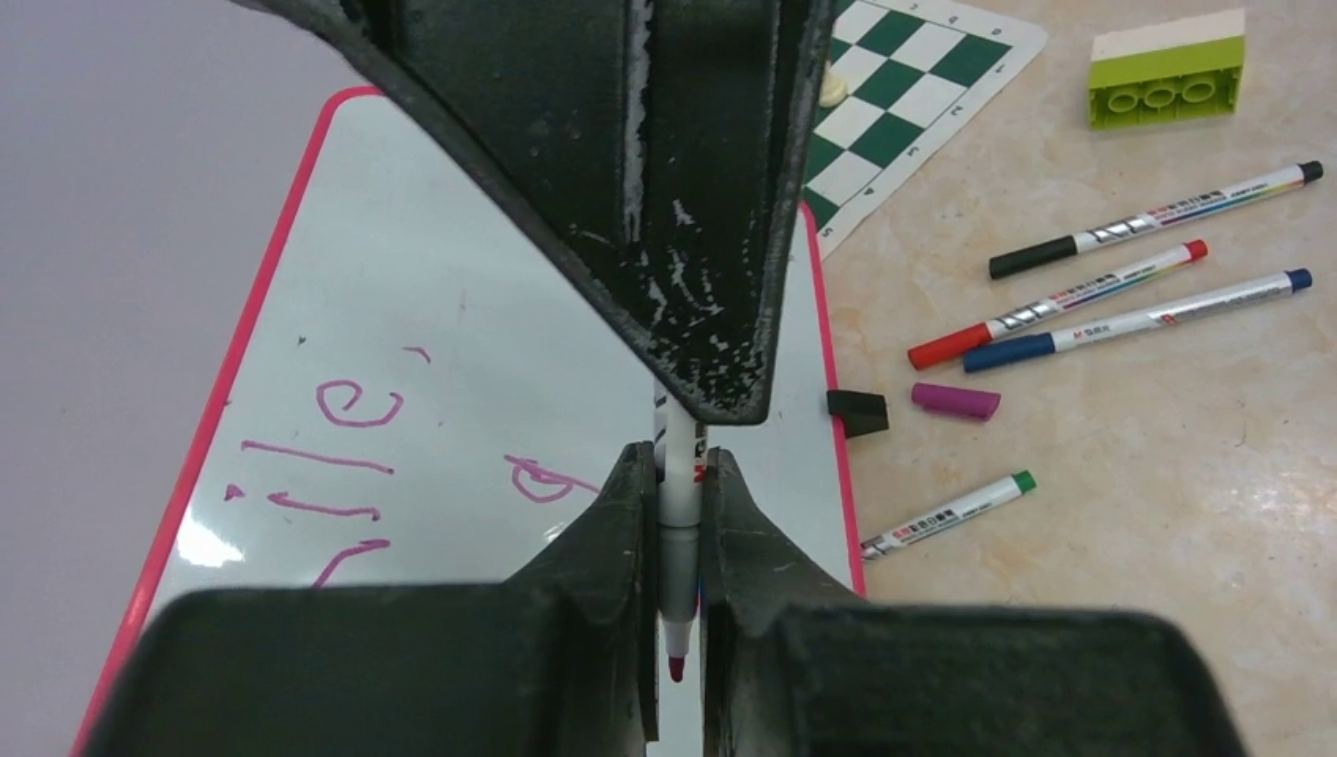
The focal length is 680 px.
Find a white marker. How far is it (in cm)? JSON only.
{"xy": [1009, 488], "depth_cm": 30.8}
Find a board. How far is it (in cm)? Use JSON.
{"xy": [926, 54], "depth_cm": 46.6}
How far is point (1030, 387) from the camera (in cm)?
33.3
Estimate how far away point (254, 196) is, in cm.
54.3
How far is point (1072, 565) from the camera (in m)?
0.29
